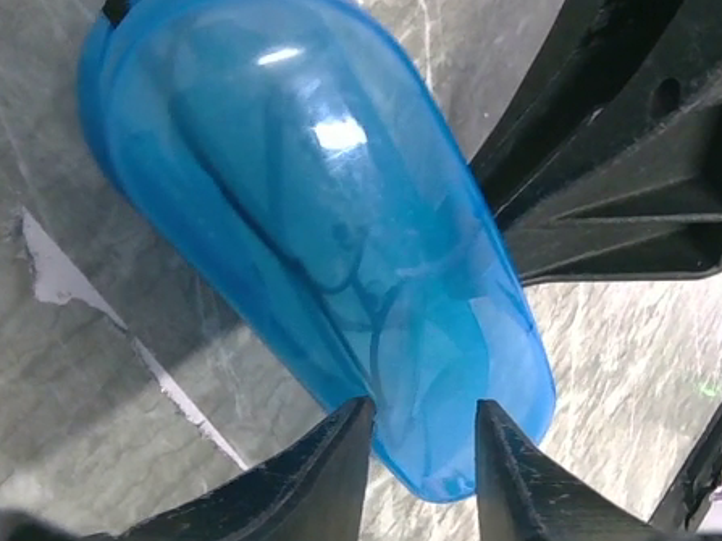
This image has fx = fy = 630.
**Question:** How far are you from the blue translucent case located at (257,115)? Measure from the fingertips. Measure in cm. Answer in JSON.
**Answer:** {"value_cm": 7.3}

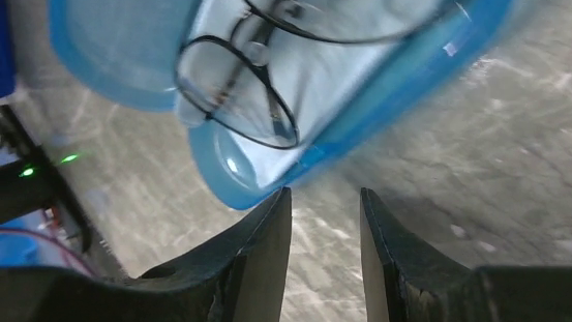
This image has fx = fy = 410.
**Question:** How far are you from the blue case located at (432,56)? Measure from the fingertips. Measure in cm. Answer in JSON.
**Answer:** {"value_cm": 6.4}

